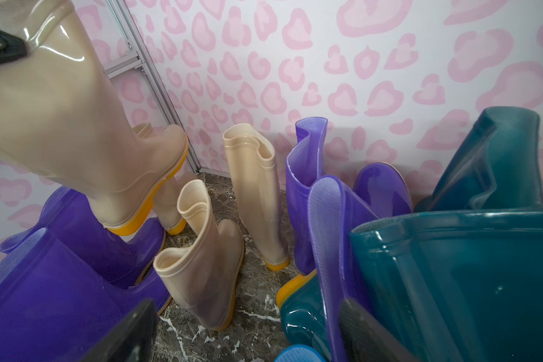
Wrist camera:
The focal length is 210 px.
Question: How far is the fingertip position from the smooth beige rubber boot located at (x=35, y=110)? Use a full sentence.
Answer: The gap from the gripper tips to the smooth beige rubber boot located at (x=35, y=110) is around 28.6 cm.

